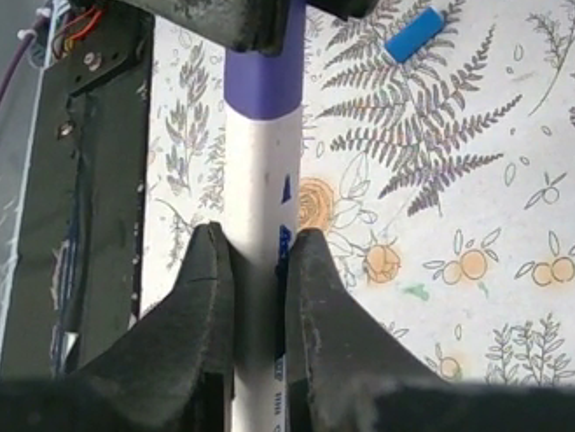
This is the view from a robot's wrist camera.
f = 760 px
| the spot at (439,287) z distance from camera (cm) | 32.3 |
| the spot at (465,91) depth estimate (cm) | 35.0 |
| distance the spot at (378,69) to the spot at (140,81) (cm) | 19.6 |
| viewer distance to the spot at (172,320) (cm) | 9.6 |
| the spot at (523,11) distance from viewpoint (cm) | 34.6 |
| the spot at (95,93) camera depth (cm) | 54.5 |
